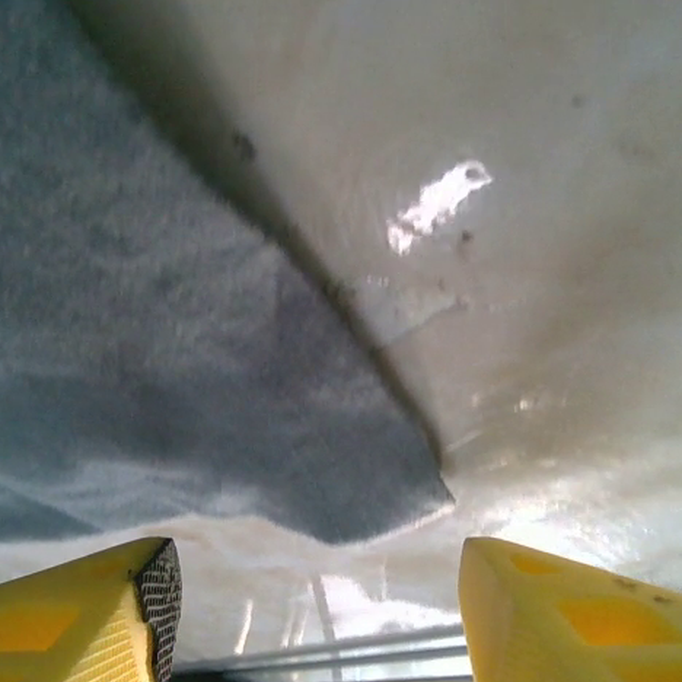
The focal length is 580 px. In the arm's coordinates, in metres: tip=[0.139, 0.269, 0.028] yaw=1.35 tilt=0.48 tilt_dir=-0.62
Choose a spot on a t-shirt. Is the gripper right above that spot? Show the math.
T-shirt: at (372, 494)
Spot straight below the gripper: (335, 478)
Gap right in the picture ~ 0.007 m
Gap up in the picture ~ -0.005 m
Picture right, in the arm's axes = (cos(yaw), sin(yaw)) = (cos(1.35), sin(1.35)) = (0.219, 0.976)
Picture up, in the arm's axes = (-sin(yaw), cos(yaw)) = (-0.976, 0.219)
Move = gap right * picture right + gap up * picture up = 0.007 * (0.219, 0.976) + (-0.005) * (-0.976, 0.219) = (0.006, 0.006) m
Target = tip + move = (0.139, 0.269) + (0.006, 0.006) = (0.145, 0.275) m
Length of the move = sqrt(0.006**2 + 0.006**2) = 0.008 m
Lined up (within 0.02 m)? 0.008 < 0.02, so yes
